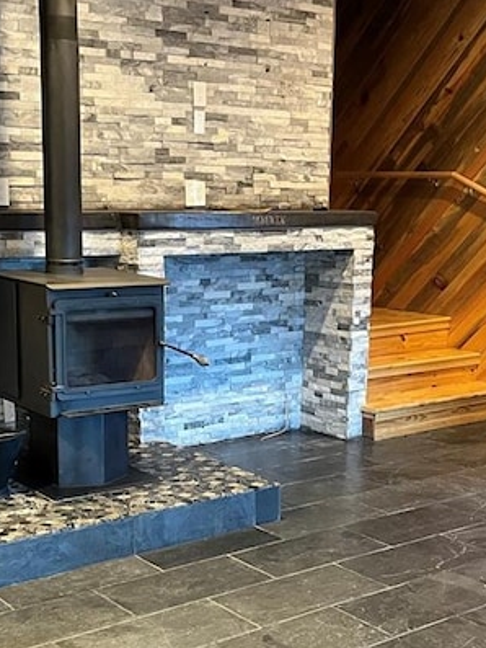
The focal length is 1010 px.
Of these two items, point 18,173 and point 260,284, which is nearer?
point 18,173

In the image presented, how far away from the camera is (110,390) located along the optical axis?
13.5ft

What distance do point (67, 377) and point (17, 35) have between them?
176 cm

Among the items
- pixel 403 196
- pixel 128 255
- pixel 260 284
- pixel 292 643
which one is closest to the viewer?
pixel 292 643

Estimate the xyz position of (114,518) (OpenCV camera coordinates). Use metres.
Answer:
(-0.50, 0.76, 3.89)

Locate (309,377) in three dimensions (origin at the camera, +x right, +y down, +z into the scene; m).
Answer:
(0.39, 0.32, 6.00)

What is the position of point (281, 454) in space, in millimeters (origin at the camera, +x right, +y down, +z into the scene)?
(208, 708, 5440)

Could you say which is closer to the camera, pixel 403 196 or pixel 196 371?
pixel 196 371

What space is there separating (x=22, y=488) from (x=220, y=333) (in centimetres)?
182

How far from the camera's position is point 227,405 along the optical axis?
5.75 m

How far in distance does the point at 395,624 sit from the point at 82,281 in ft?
5.87

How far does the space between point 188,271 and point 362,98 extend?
2.55m

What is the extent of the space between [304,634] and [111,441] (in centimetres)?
138

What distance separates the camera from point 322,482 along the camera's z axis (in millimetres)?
4955

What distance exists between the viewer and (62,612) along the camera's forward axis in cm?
339

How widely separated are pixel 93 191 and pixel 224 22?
1.17m

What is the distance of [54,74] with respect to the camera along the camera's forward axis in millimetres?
4146

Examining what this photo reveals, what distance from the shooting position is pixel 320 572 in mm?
3804

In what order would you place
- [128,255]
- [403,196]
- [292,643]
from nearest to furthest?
[292,643] → [128,255] → [403,196]

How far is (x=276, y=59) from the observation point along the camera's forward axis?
574 cm

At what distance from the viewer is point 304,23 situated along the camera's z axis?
582 centimetres

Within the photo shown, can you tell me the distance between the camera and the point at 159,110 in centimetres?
532
